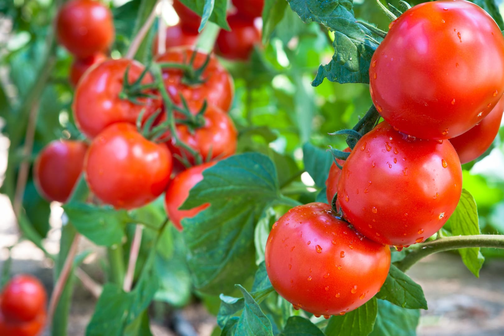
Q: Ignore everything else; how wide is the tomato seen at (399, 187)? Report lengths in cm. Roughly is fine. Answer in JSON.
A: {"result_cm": 7}
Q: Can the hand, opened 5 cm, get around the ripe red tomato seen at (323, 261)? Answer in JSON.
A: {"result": false}
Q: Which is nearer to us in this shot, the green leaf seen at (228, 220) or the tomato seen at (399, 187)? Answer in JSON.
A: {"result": "tomato"}
